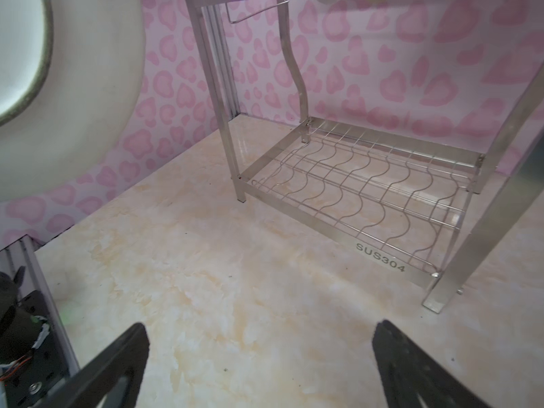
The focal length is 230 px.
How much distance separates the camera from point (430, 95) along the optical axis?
50.7 centimetres

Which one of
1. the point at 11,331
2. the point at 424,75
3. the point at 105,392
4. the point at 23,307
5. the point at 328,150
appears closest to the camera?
the point at 105,392

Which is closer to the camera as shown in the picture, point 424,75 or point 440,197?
point 440,197

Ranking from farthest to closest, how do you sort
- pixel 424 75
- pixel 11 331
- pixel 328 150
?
pixel 328 150
pixel 424 75
pixel 11 331

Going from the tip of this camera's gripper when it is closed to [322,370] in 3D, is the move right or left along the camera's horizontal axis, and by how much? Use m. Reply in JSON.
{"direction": "right", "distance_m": 0.070}

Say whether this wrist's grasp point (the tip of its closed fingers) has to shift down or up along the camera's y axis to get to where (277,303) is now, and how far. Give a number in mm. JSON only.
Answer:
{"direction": "down", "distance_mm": 95}

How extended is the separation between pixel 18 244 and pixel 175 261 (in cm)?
43.8

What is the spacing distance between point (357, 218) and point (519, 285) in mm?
225

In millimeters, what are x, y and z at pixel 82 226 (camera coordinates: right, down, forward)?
(-468, 52, 535)

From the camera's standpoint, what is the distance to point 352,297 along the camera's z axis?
0.350m

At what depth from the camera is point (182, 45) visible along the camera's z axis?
0.691 metres

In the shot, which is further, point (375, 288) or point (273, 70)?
point (273, 70)

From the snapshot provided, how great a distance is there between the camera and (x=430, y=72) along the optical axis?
1.599ft

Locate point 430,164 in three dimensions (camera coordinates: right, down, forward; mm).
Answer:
(322, -75, 488)

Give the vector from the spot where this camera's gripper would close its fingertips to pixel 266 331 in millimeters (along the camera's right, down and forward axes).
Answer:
(-2, 122, 237)

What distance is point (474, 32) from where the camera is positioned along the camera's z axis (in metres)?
0.421

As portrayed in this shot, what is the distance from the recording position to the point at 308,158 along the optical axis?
1.970ft

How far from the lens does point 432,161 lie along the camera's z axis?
19.05 inches

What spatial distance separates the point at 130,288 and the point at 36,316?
0.534ft

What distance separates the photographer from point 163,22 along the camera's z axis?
628 millimetres

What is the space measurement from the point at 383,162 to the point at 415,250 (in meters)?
0.230

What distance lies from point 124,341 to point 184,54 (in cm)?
82.2

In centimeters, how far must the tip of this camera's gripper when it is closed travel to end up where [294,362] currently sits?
25.5

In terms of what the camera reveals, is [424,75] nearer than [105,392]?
No

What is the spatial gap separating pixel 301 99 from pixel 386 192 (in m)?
0.290

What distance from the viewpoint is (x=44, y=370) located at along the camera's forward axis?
0.312m

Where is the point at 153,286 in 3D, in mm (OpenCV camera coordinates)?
(-215, 140, 402)
